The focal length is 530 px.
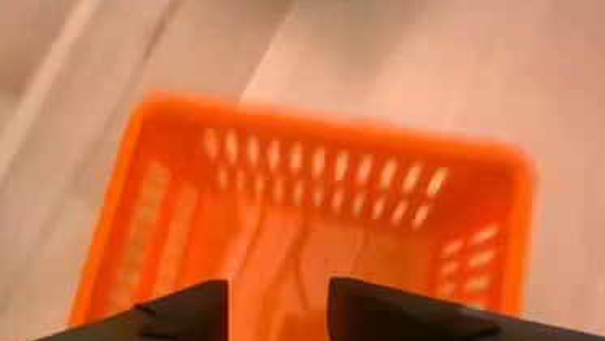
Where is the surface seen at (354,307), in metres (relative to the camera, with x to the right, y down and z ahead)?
(0.009, 0.024, 0.092)

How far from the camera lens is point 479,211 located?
177 millimetres

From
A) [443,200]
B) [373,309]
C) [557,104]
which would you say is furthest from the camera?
[557,104]

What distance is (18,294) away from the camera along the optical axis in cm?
19.3

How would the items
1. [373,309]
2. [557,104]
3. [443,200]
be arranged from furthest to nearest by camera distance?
[557,104] → [443,200] → [373,309]

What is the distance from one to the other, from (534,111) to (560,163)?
22mm

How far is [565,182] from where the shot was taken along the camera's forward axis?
20.3cm

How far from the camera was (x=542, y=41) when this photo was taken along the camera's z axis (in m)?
0.225

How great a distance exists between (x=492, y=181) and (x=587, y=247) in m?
0.055

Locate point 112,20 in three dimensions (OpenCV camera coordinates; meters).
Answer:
(-0.089, -0.070, 0.240)

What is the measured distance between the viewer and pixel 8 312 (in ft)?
0.624

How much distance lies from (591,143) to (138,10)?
194 millimetres

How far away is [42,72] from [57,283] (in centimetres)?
10.0

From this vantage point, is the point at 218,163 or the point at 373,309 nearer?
the point at 373,309

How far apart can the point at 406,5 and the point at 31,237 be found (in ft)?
0.603

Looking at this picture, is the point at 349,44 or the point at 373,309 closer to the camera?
the point at 373,309

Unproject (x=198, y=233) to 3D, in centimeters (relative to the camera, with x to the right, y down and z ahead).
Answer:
(-4.1, 2.4, 19.9)

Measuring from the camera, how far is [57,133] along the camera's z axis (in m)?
0.219

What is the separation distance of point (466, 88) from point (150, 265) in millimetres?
140

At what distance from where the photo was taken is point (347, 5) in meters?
0.236

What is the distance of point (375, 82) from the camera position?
22.1 cm

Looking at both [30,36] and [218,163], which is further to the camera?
[30,36]

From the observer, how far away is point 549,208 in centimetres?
19.9
